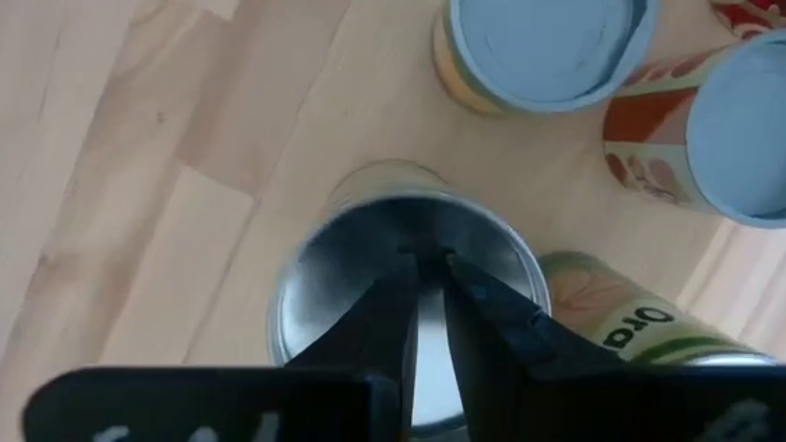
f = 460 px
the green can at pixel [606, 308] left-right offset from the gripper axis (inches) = right: 2.4
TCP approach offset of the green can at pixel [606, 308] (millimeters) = 32
